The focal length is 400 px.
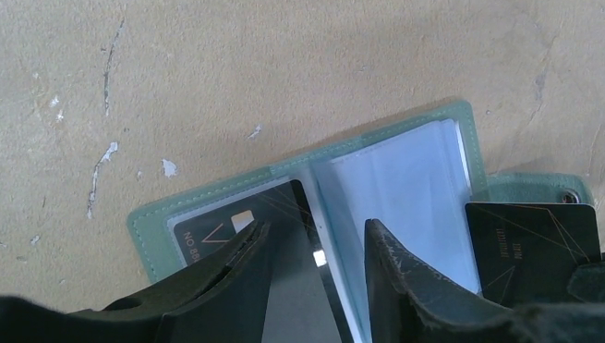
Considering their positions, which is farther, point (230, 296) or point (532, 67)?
point (532, 67)

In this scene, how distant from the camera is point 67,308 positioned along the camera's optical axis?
0.161 metres

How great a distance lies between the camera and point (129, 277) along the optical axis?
0.166 metres

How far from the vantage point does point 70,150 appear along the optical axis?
0.505ft

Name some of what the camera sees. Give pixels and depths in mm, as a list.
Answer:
- black card [532, 246]: 166 mm

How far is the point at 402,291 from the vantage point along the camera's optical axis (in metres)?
0.079

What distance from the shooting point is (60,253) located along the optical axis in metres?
0.158

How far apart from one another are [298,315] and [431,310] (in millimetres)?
117

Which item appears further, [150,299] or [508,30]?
[508,30]

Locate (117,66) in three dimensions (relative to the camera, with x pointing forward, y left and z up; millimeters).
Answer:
(153, 68, 39)

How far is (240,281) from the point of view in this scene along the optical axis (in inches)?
3.81

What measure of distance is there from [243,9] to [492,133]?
134mm

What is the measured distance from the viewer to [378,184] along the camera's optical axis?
0.169 metres

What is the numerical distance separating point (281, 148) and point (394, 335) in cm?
10.8

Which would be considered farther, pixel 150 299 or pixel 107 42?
pixel 107 42

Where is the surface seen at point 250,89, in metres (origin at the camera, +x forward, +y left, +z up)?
(0.165, 0.021, 0.034)

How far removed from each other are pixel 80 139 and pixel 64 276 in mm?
53

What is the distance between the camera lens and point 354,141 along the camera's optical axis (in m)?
0.174
